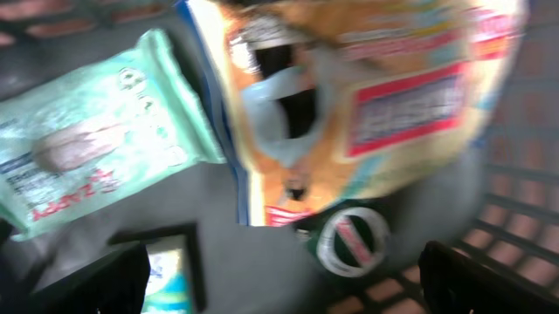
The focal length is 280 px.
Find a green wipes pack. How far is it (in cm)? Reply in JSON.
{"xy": [106, 130], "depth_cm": 15.0}
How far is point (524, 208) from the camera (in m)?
0.224
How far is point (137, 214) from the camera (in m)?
0.189
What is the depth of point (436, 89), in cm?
16.2
